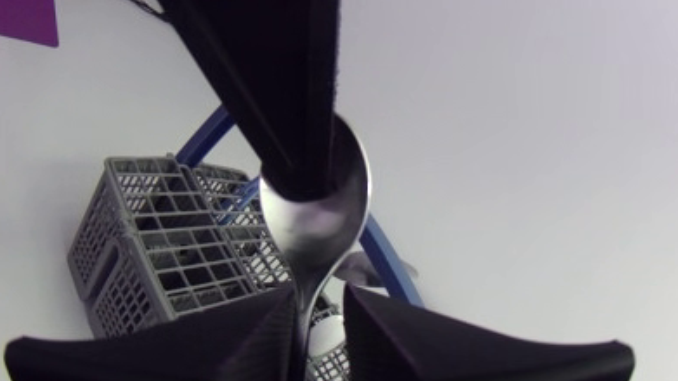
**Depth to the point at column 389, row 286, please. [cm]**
Roughly 21.3cm

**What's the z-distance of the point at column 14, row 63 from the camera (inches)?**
Roughly 14.3in

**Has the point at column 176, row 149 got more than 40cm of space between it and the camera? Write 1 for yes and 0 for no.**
1

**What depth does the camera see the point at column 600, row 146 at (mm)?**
Roughly 589mm

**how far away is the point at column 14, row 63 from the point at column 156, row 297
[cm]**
Roughly 41.9cm

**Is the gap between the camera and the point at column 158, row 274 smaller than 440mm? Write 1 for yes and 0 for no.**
1

